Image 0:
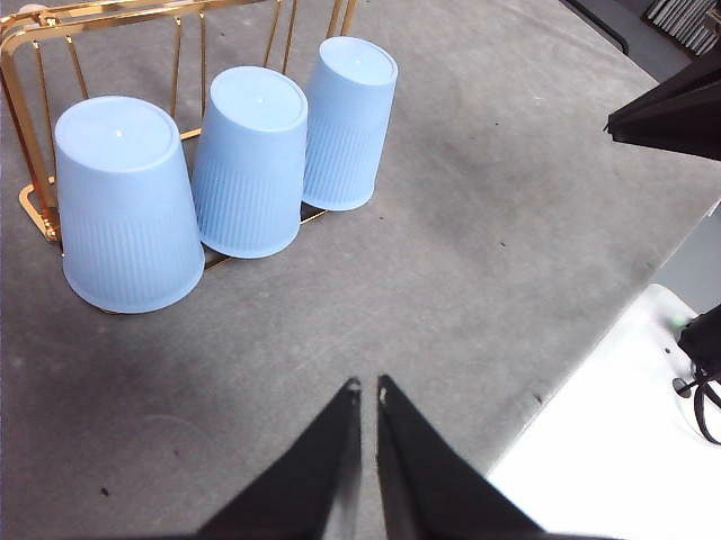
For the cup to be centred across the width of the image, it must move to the right.
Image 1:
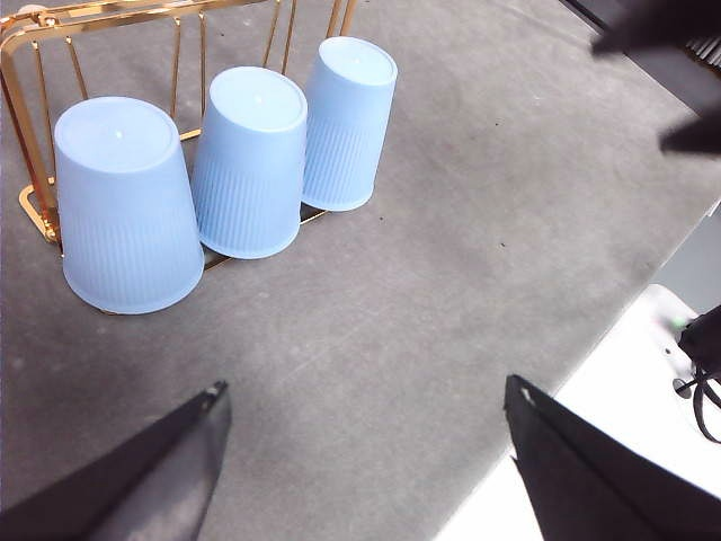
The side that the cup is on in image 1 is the left.
